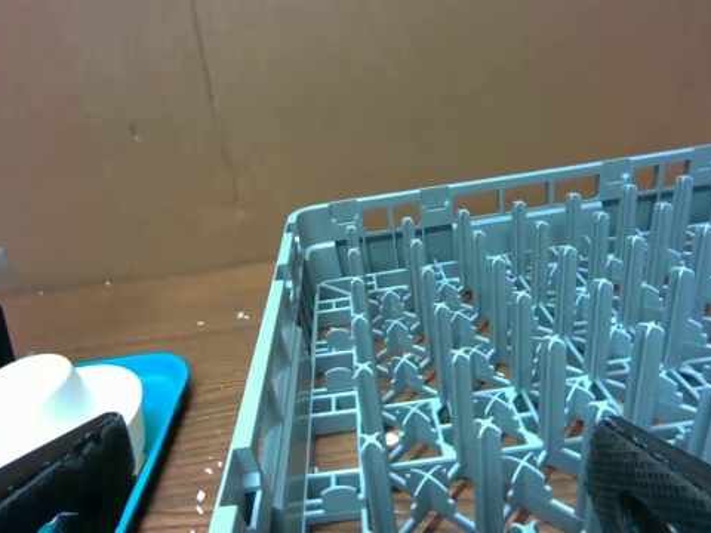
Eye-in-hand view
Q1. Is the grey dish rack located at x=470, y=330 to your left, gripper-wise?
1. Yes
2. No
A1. 2. No

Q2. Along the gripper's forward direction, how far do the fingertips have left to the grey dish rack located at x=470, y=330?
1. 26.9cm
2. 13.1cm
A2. 1. 26.9cm

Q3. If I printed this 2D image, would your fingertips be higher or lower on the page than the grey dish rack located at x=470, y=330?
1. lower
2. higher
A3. 1. lower

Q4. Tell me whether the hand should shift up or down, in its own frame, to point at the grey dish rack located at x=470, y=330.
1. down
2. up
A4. 1. down

